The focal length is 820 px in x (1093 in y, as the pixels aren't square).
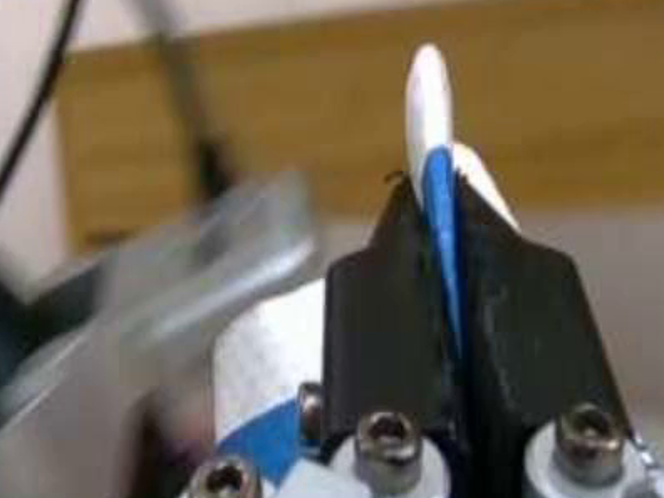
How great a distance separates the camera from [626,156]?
0.381m

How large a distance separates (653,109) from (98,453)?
0.295 m

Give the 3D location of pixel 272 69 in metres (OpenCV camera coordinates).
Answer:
(-0.033, -0.077, 0.463)

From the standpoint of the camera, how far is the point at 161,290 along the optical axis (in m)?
0.176

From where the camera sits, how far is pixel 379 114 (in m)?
0.438

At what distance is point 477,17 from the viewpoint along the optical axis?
406 mm

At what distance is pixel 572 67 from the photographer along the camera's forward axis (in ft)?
1.272

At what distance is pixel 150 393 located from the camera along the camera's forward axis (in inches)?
6.84

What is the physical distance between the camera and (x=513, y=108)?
40.2cm

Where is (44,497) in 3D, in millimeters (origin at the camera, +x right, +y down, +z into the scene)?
(-58, 38, 167)

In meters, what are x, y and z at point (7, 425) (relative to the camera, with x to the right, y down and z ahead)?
(-0.065, 0.026, 0.164)

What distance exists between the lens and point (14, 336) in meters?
0.178

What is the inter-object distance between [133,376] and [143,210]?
33.6 centimetres

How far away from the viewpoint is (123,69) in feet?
1.637
